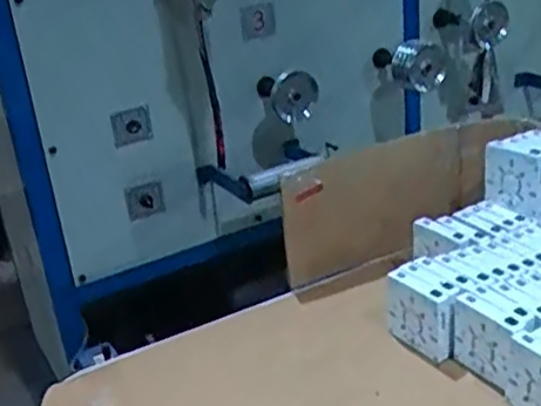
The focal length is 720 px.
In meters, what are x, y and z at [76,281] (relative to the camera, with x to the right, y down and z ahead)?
(-0.464, 0.187, 1.711)

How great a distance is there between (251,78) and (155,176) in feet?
1.173

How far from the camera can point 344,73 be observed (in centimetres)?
193.6

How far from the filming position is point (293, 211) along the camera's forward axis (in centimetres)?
102.0

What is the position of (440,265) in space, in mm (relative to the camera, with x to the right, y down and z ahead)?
(207, 77, 884)

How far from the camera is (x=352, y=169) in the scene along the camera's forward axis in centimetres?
101.4

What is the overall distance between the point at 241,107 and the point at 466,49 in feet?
1.994

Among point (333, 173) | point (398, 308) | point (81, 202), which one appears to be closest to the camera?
point (398, 308)

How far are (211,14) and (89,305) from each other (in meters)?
0.736

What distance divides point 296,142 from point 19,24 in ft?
2.462

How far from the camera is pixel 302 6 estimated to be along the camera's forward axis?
1.751 metres

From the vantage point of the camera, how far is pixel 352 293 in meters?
0.996

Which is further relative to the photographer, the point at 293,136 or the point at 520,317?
the point at 293,136

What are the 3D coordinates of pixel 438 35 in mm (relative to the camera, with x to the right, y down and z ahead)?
(429, -428, 1856)

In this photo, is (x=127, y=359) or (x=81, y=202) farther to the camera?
(x=81, y=202)

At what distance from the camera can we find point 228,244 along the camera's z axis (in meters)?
1.743

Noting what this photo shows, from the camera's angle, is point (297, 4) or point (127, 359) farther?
point (297, 4)

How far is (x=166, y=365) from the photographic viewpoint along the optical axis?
2.885 ft

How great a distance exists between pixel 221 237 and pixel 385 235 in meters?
0.696

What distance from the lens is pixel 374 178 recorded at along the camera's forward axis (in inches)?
40.77

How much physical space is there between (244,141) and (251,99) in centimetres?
11.5

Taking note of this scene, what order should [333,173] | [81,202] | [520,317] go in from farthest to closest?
[81,202], [333,173], [520,317]

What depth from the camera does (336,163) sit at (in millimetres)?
1003
